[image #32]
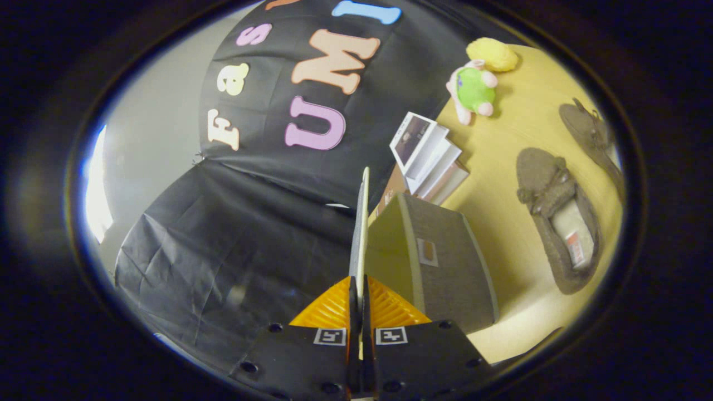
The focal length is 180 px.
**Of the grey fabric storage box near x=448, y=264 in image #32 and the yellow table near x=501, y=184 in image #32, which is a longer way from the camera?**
The yellow table.

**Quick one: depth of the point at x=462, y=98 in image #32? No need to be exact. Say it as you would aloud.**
Thirty-one centimetres.

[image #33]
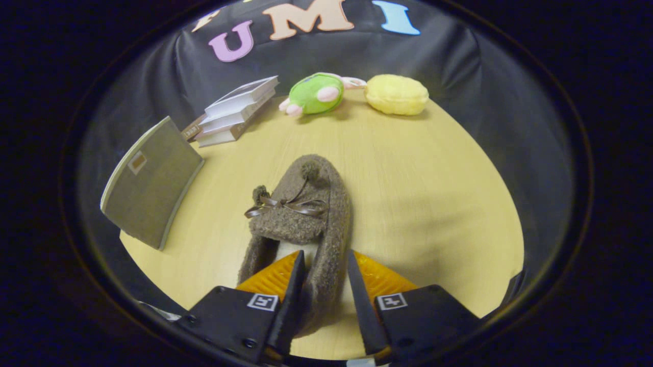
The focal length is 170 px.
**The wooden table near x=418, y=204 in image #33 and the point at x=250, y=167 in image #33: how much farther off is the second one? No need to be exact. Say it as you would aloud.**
Nine centimetres.

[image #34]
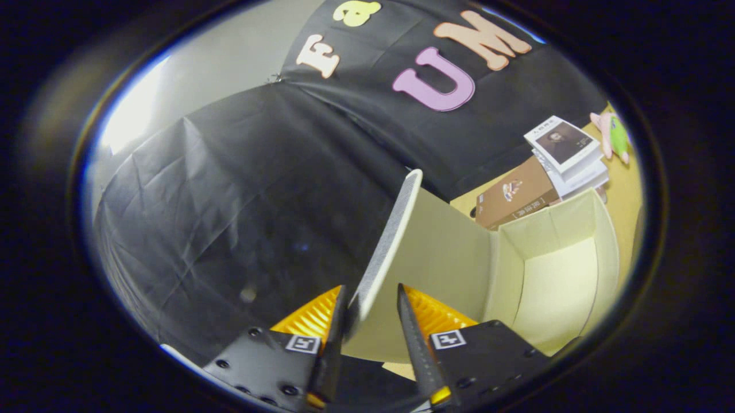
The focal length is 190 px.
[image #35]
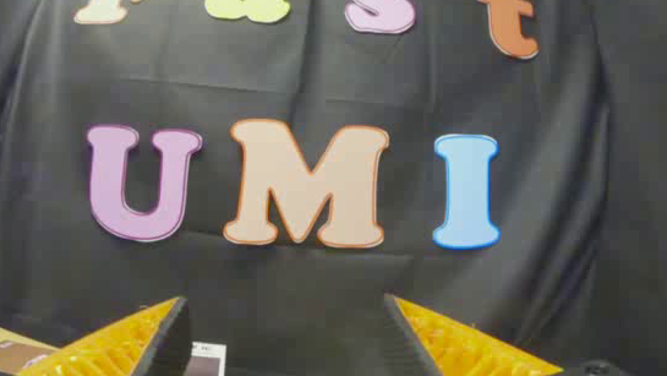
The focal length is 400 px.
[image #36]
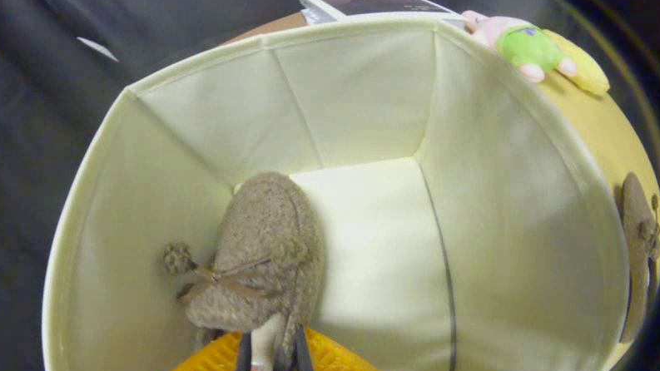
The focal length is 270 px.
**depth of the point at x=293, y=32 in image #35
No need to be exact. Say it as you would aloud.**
Ninety-three centimetres.

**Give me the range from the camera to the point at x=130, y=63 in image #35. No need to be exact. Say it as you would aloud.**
Ninety centimetres.

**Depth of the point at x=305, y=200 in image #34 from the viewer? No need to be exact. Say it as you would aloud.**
Fifty-seven centimetres.

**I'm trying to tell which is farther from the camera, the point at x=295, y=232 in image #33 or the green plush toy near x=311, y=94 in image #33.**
The green plush toy near x=311, y=94 in image #33.

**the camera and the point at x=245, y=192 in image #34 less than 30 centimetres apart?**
No.

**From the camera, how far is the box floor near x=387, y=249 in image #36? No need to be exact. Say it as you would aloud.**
Twenty centimetres.

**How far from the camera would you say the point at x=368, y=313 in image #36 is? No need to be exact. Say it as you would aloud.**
Eighteen centimetres.

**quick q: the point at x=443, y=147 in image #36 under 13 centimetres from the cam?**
No.

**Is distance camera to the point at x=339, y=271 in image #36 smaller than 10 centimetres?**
No.

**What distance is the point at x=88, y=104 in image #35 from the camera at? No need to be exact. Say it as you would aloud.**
Eighty-eight centimetres.

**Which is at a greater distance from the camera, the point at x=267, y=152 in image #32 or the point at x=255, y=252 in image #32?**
The point at x=267, y=152 in image #32.

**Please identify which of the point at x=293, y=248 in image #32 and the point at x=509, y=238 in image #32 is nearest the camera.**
The point at x=509, y=238 in image #32.

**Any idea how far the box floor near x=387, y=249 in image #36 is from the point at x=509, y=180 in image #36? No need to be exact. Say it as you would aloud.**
Twelve centimetres.

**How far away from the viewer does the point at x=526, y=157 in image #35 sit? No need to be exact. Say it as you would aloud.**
Ninety-five centimetres.

